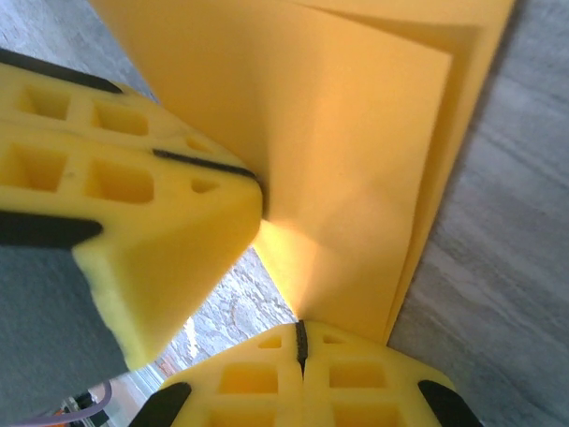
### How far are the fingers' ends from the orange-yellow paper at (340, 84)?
about 66 millimeters

